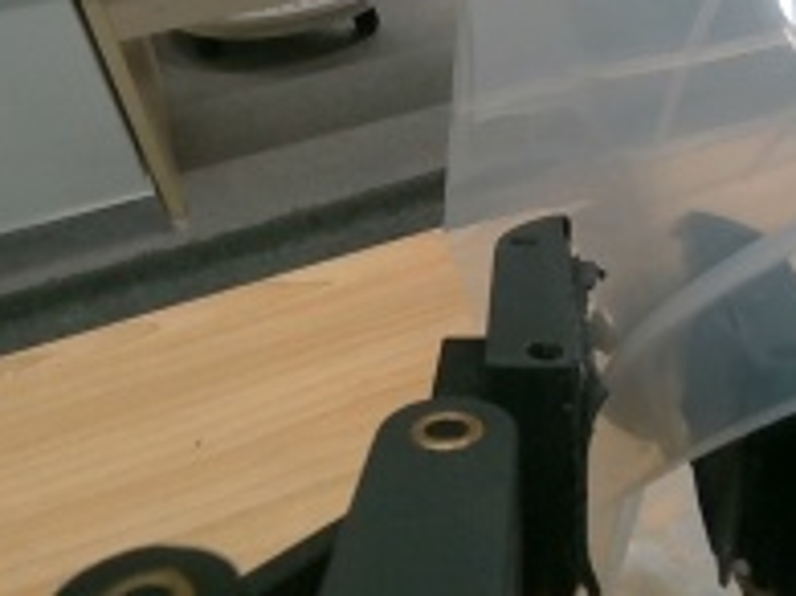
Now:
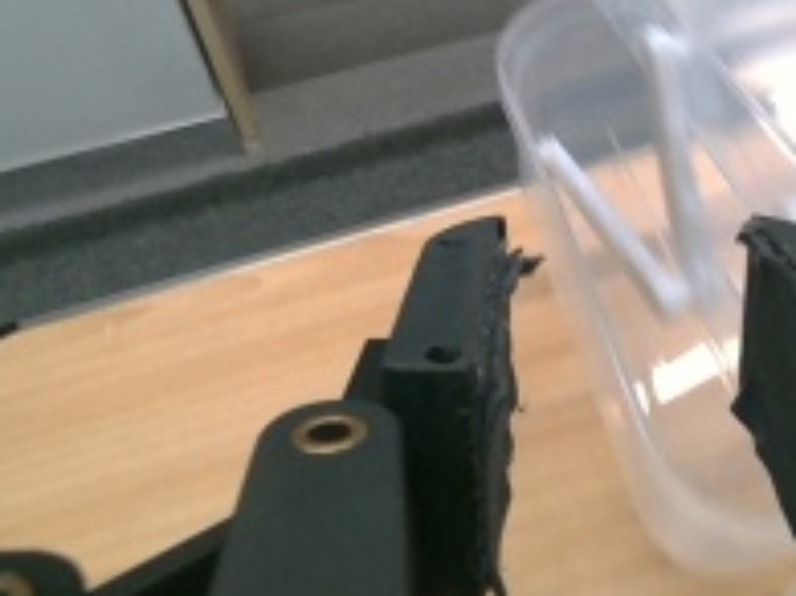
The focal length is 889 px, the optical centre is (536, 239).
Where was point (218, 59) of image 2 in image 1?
[146, 139]
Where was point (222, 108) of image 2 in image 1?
[149, 186]
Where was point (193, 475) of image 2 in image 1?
[84, 505]
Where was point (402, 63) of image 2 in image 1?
[330, 140]
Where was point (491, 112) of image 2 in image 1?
[420, 184]
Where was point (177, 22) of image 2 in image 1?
[104, 103]
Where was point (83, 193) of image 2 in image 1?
[6, 275]
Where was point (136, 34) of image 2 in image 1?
[63, 115]
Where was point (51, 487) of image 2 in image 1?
out of view
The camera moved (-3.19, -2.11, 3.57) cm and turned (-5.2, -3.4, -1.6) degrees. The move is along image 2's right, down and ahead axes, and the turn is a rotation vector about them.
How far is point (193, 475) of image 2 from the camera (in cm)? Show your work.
Same point in image 1: (84, 505)
Lens distortion: small
Corrected for the turn = (84, 505) rotated by (5.2, 3.4, 1.6) degrees = (152, 402)
Parallax in y = 402 − 475 = -73 px
Pixels from centre = 402 − 239 = 163 px
Depth = (focal length × move down − pixels from centre × move ahead) / parallax = (889 × (-2.11) − 163 × 3.57) / (-73) = (-1875.79 − 581.91) / (-73) = -2457.7 / (-73) = 33.7 cm
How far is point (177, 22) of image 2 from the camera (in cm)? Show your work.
Same point in image 1: (104, 103)
Lens distortion: small
Corrected for the turn = (104, 103) rotated by (5.2, 3.4, 1.6) degrees = (165, 13)
Parallax in x = 165 − 177 = -12 px
Pixels from centre = 165 − 536 = -371 px
Depth = (focal length × move right − pixels from centre × move ahead) / parallax = (889 × (-3.19) − (-371) × 3.57) / (-12) = (-2835.91 − (-1324.47)) / (-12) = -1511.44 / (-12) = 126.0 cm
